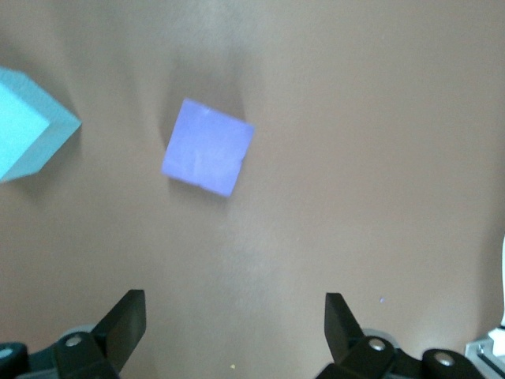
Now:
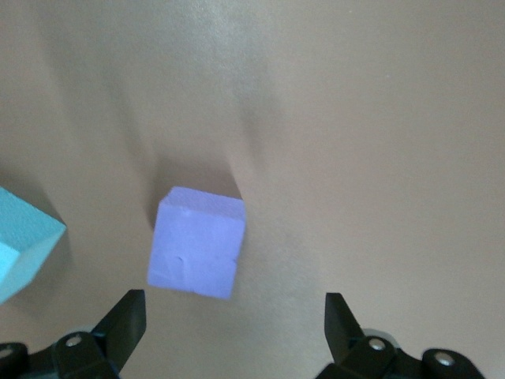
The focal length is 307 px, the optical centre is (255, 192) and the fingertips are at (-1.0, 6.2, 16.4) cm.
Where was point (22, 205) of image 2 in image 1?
[43, 93]
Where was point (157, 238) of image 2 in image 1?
[177, 130]
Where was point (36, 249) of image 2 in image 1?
[56, 132]
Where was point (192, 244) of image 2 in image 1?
[206, 141]
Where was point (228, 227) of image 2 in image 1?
[239, 130]
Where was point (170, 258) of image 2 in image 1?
[185, 150]
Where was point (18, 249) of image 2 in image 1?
[48, 120]
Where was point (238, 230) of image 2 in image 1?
[248, 134]
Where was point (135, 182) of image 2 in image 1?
[151, 91]
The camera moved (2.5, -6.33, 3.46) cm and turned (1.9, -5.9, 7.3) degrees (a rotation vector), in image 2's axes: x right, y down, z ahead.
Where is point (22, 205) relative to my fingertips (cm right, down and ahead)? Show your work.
Match in image 1: (43, 93)
Lens distortion: small
With the camera's turn undone = (43, 93) rotated by (-1.9, 5.9, -7.3) degrees = (79, 134)
Parallax in y = 134 - 205 = -71 px
Pixels from centre = 134 - 192 = -58 px
Depth = (focal length * move down - pixels from centre * move ahead) / parallax = (307 * (-6.33) - (-58) * 3.46) / (-71) = (-1943.31 - (-200.68)) / (-71) = -1742.63 / (-71) = 24.5 cm
Right of the camera ~ -18.8 cm
Down from the camera ~ 1.0 cm
From the fingertips = (right, down, depth) - fingertips = (-18.8, 1.0, 24.5) - (-1.0, 6.2, 16.4) = (-17.8, -5.2, 8.1) cm
Between the fingers? no
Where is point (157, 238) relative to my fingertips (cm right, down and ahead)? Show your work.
Match in image 1: (177, 130)
Lens distortion: small
With the camera's turn undone = (177, 130) rotated by (-1.9, 5.9, -7.3) degrees = (204, 150)
Parallax in y = 150 - 238 = -88 px
Pixels from centre = 150 - 192 = -42 px
Depth = (focal length * move down - pixels from centre * move ahead) / parallax = (307 * (-6.33) - (-42) * 3.46) / (-88) = (-1943.31 - (-145.32)) / (-88) = -1797.99 / (-88) = 20.4 cm
Right of the camera = (x - centre x) * depth / focal length = (157 - 255) * 20.4 / 307 = -6.5 cm
Down from the camera = (y - centre y) * depth / focal length = (238 - 192) * 20.4 / 307 = 3.1 cm
From the fingertips = (right, down, depth) - fingertips = (-6.5, 3.1, 20.4) - (-1.0, 6.2, 16.4) = (-5.5, -3.1, 4.0) cm
Between the fingers? no
